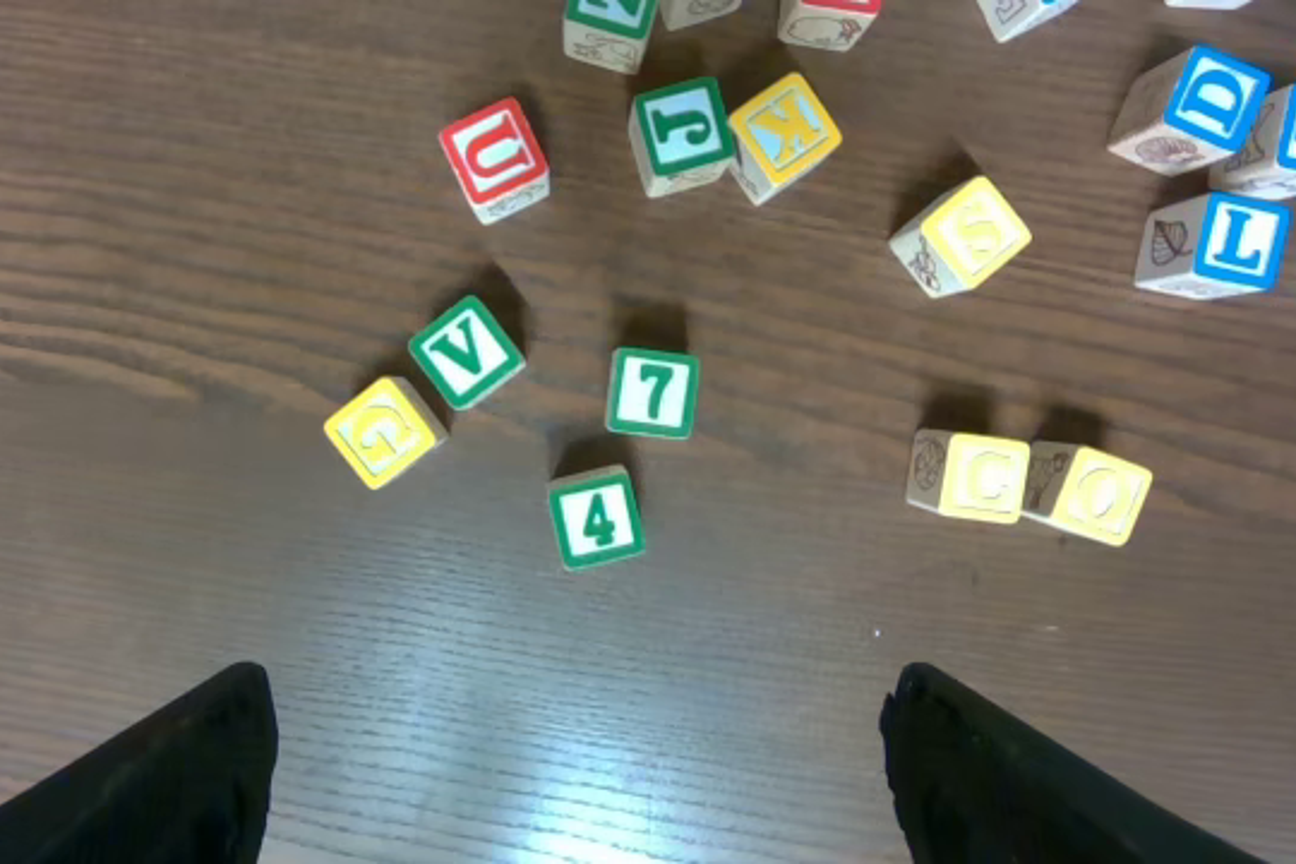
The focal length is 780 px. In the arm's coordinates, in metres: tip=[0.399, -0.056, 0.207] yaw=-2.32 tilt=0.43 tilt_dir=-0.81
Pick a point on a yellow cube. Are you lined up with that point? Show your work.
Yellow cube: at (385, 430)
Spot straight below the gripper: (557, 516)
Error right in the image: about -0.061 m
Error up in the image: about 0.031 m
Image right, in the arm's axes = (cos(yaw), sin(yaw)) = (cos(-2.32), sin(-2.32)) = (-0.681, -0.732)
Image up, in the arm's axes = (-sin(yaw), cos(yaw)) = (0.732, -0.681)
Move = error right * image right + error up * image up = -0.061 * (-0.681, -0.732) + 0.031 * (0.732, -0.681) = (0.064, 0.024) m
Target = tip + move = (0.399, -0.056) + (0.064, 0.024) = (0.463, -0.032) m
Distance to move = sqrt(0.064^2 + 0.024^2) = 0.068 m
Lined up (within 0.02 m)? 0.068 >= 0.02, so no
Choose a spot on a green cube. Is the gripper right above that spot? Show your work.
Green cube: at (656, 375)
Spot straight below the gripper: (557, 516)
Error right in the image: about 0.035 m
Error up in the image: about 0.050 m
Image right, in the arm's axes = (cos(yaw), sin(yaw)) = (cos(-2.32), sin(-2.32)) = (-0.681, -0.732)
Image up, in the arm's axes = (-sin(yaw), cos(yaw)) = (0.732, -0.681)
Move = error right * image right + error up * image up = 0.035 * (-0.681, -0.732) + 0.050 * (0.732, -0.681) = (0.013, -0.060) m
Target = tip + move = (0.399, -0.056) + (0.013, -0.060) = (0.412, -0.116) m
Distance to move = sqrt(0.013^2 + (-0.060)^2) = 0.061 m
Lined up (within 0.02 m)? 0.061 >= 0.02, so no
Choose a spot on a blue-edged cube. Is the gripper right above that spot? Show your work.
Blue-edged cube: at (1210, 250)
Spot straight below the gripper: (557, 516)
Error right in the image: about 0.233 m
Error up in the image: about 0.096 m
Image right, in the arm's axes = (cos(yaw), sin(yaw)) = (cos(-2.32), sin(-2.32)) = (-0.681, -0.732)
Image up, in the arm's axes = (-sin(yaw), cos(yaw)) = (0.732, -0.681)
Move = error right * image right + error up * image up = 0.233 * (-0.681, -0.732) + 0.096 * (0.732, -0.681) = (-0.088, -0.236) m
Target = tip + move = (0.399, -0.056) + (-0.088, -0.236) = (0.311, -0.292) m
Distance to move = sqrt((-0.088)^2 + (-0.236)^2) = 0.252 m
Lined up (within 0.02 m)? 0.252 >= 0.02, so no
